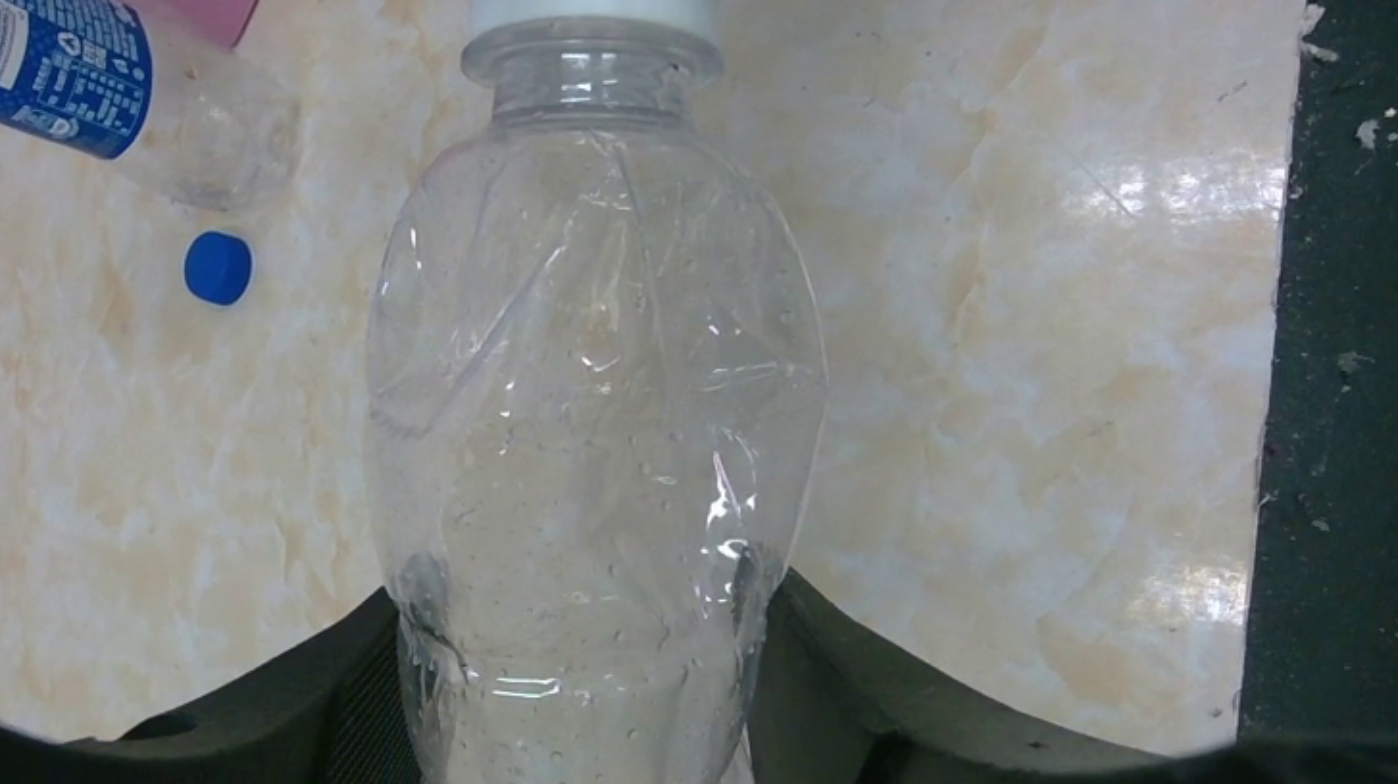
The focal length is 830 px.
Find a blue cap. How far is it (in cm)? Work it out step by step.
Position in the image: (218, 258)
Edges: (208, 300), (229, 234)
Apparent size = √((229 − 208)² + (300 − 234)²) = 69 px
Physical size ≈ 2.9 cm
Depth = focal length × physical size ÷ apparent size = 830 × 2.9 ÷ 69 = 34.9 cm
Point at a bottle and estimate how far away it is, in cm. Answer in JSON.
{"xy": [81, 72], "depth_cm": 26.7}
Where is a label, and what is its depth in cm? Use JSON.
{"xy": [29, 62], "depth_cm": 25.5}
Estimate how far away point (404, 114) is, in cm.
31.6
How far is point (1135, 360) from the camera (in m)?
0.194
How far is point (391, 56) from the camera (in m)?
0.321
